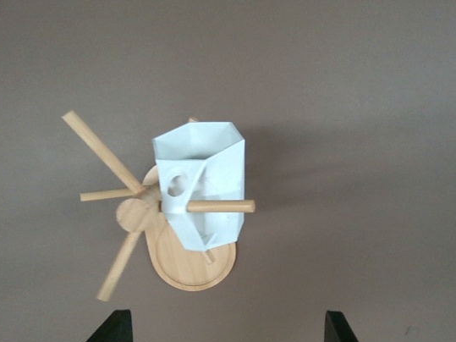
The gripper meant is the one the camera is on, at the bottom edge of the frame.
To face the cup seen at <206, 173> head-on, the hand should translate 1 inch to the left and 3 inches up.
